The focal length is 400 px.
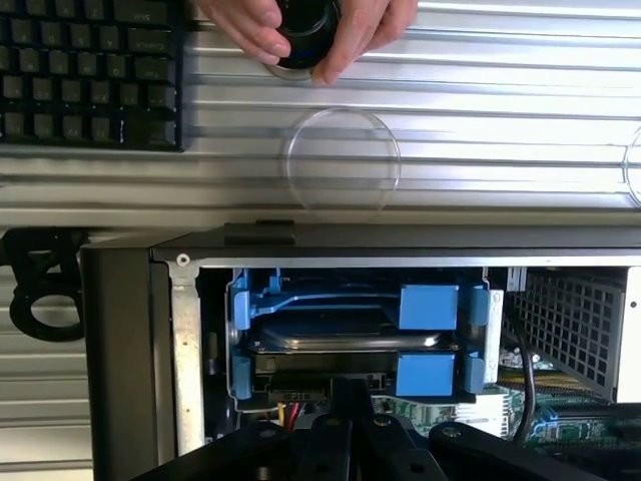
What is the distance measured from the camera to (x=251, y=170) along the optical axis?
0.323m

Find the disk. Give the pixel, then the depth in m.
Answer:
[351,339], 0.185 m

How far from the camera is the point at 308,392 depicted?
172 mm

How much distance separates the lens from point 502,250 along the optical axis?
0.163 meters

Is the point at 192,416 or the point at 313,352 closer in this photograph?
the point at 192,416

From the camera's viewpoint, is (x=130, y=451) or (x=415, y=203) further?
(x=415, y=203)

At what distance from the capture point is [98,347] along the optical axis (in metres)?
0.156

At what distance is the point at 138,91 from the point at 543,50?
0.326 m

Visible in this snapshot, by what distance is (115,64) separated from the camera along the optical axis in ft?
0.900

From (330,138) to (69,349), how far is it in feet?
0.917

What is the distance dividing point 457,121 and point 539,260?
0.661 feet

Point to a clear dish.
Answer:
[340,160]

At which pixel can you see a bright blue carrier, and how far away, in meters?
(431, 306), 0.176 meters

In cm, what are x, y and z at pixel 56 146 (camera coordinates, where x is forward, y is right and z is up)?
(31.2, -21.0, 7.9)

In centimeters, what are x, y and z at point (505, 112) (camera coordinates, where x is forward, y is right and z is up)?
(33.2, 15.8, 11.3)

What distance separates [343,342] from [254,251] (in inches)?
2.48

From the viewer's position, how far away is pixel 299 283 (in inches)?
8.37

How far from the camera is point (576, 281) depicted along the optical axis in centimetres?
20.1

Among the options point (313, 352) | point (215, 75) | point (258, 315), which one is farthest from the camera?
point (215, 75)

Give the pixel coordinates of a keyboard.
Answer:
[91, 71]

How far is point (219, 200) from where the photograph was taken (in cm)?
32.4
